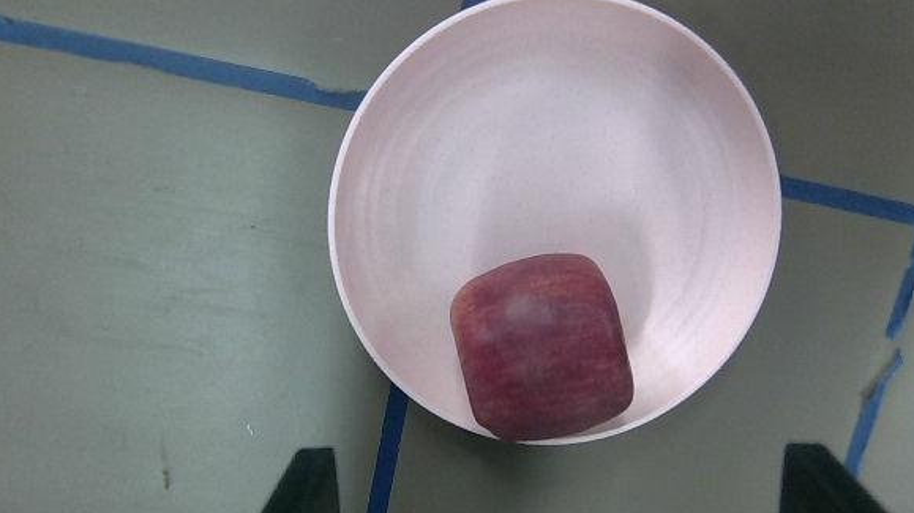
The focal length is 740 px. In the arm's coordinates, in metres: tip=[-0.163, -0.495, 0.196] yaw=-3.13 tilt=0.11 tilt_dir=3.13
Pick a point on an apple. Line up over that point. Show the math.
Apple: pixel (539, 333)
Going straight down, the gripper lands at: (503, 319)
Error right in the picture ~ 0.013 m
Error up in the picture ~ -0.005 m
Picture right, in the arm's axes = (cos(yaw), sin(yaw)) = (cos(-3.13), sin(-3.13)) = (-1.000, -0.012)
Picture up, in the arm's axes = (-sin(yaw), cos(yaw)) = (0.012, -1.000)
Move = error right * picture right + error up * picture up = 0.013 * (-1.000, -0.012) + (-0.005) * (0.012, -1.000) = (-0.013, 0.005) m
Target = tip + move = (-0.163, -0.495) + (-0.013, 0.005) = (-0.176, -0.490) m
Length of the move = sqrt((-0.013)**2 + 0.005**2) = 0.014 m
Lined up already (within 0.02 m)? 0.014 < 0.02, so yes
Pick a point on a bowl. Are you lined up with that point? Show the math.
Bowl: pixel (559, 117)
Going straight down, the gripper lands at: (503, 319)
Error right in the picture ~ 0.032 m
Error up in the picture ~ 0.077 m
Picture right, in the arm's axes = (cos(yaw), sin(yaw)) = (cos(-3.13), sin(-3.13)) = (-1.000, -0.012)
Picture up, in the arm's axes = (-sin(yaw), cos(yaw)) = (0.012, -1.000)
Move = error right * picture right + error up * picture up = 0.032 * (-1.000, -0.012) + 0.077 * (0.012, -1.000) = (-0.031, -0.077) m
Target = tip + move = (-0.163, -0.495) + (-0.031, -0.077) = (-0.194, -0.572) m
Length of the move = sqrt((-0.031)**2 + (-0.077)**2) = 0.083 m
Lined up (within 0.02 m)? 0.083 >= 0.02, so no
